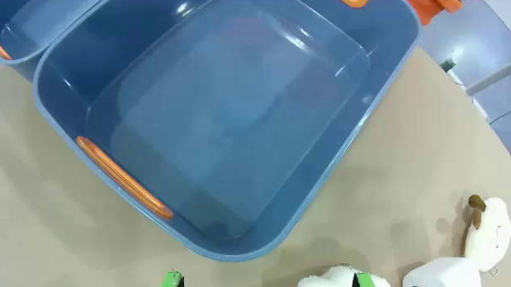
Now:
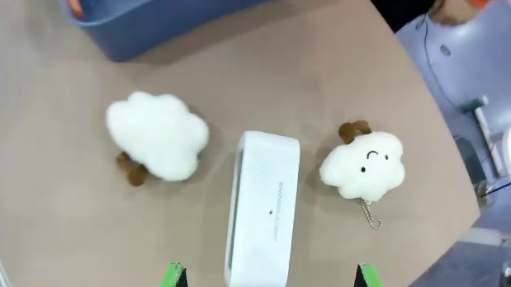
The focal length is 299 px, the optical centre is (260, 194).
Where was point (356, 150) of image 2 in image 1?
[492, 230]
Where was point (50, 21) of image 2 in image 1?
[80, 200]
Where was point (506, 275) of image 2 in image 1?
out of view
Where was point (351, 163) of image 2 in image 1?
[493, 244]
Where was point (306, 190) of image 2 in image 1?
hidden
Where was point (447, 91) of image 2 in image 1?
hidden
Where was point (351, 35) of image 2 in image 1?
[435, 99]
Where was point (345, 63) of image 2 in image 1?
[444, 134]
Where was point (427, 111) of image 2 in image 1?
[502, 146]
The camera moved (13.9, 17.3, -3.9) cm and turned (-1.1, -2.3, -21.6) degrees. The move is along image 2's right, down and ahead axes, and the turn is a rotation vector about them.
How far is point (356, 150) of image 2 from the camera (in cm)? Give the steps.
Match in image 1: (492, 230)
Lens distortion: too large to triangulate
Depth ≈ 28.9 cm
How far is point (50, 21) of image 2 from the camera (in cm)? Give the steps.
Match in image 1: (80, 200)
Lens distortion: too large to triangulate
Depth ≈ 27.8 cm
